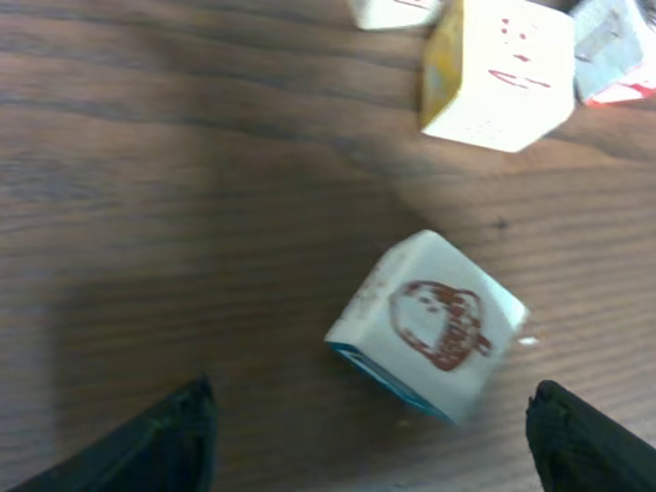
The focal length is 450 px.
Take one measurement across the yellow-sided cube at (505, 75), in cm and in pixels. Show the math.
True size: about 4.2 cm
Edges: (424, 75), (573, 75)
Size in the image = 573 - 424 = 149 px
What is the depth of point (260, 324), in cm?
11.3
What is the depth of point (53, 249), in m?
0.103
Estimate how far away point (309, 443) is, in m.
0.111
